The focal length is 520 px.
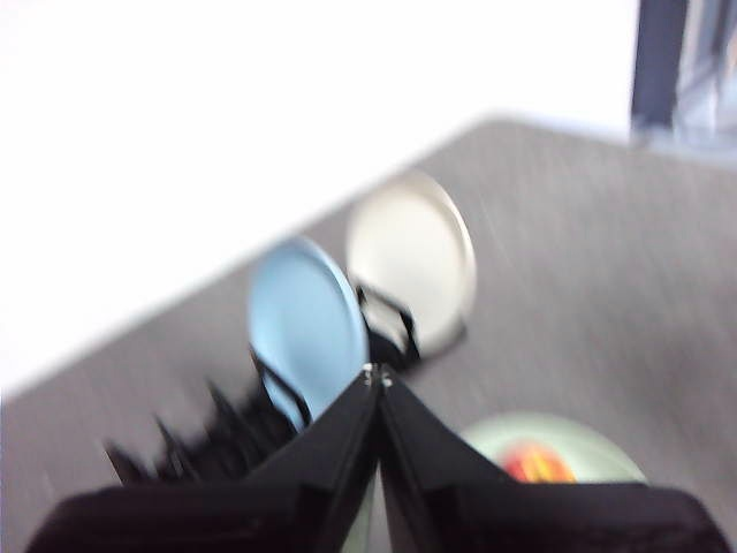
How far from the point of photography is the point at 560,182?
900 millimetres

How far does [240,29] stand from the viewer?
0.755 meters

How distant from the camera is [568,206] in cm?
84.2

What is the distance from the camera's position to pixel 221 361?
2.316 ft

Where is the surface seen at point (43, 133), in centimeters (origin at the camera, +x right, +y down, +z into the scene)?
(-41.2, -17.9, 64.9)

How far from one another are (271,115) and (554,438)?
2.073 feet

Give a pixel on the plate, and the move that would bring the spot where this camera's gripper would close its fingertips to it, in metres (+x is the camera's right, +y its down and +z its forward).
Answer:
(587, 442), offset (0.208, 0.136, 0.385)

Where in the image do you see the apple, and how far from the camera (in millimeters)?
(538, 464), 438 millimeters

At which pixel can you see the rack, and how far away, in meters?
(220, 432), 0.576 meters

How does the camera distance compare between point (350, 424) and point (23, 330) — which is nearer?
point (350, 424)

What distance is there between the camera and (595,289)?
687mm

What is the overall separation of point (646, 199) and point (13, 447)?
0.946 m

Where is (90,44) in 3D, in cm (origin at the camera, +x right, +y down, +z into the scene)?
(-35.2, -28.7, 64.6)

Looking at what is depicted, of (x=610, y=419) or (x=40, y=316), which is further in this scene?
(x=40, y=316)

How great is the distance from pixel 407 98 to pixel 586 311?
56.2 cm

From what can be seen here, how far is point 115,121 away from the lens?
699 mm

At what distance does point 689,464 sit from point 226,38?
76.6 cm

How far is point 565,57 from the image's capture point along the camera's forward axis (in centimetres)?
128.2

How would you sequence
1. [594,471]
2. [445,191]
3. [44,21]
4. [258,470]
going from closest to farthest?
[258,470] < [594,471] < [44,21] < [445,191]

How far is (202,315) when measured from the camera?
0.796 metres
